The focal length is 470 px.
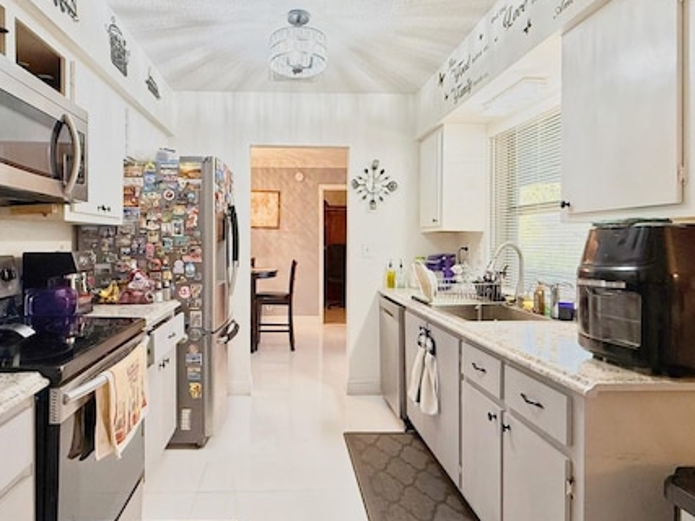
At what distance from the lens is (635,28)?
1.70m

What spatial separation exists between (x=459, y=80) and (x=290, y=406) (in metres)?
2.66

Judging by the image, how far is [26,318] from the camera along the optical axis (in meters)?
1.79

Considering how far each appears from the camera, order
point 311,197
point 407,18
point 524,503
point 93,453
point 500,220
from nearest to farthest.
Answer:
point 93,453
point 524,503
point 407,18
point 500,220
point 311,197

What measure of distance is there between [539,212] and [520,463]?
185 centimetres

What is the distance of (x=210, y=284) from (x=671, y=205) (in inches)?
90.6

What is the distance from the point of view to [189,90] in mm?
3930

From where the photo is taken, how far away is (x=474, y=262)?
155 inches

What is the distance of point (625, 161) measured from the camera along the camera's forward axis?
1.74 metres

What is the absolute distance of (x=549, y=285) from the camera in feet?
9.55

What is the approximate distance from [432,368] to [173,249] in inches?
65.5

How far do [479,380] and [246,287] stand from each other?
94.0 inches

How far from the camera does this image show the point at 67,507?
4.05 ft

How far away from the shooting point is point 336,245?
30.9 feet

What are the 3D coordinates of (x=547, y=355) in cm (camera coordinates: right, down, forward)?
(68, 33, 169)

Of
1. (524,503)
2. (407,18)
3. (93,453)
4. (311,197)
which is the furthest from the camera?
(311,197)

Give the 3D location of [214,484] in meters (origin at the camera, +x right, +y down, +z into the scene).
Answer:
(-0.71, 1.19, 2.43)

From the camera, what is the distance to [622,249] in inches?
60.5

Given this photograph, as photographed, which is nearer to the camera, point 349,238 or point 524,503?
point 524,503

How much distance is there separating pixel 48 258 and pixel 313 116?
8.62 ft

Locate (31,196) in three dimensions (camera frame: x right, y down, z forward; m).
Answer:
(-1.16, -0.24, 1.63)

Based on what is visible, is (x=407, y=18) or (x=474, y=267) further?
(x=474, y=267)

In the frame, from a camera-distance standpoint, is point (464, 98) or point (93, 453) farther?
point (464, 98)
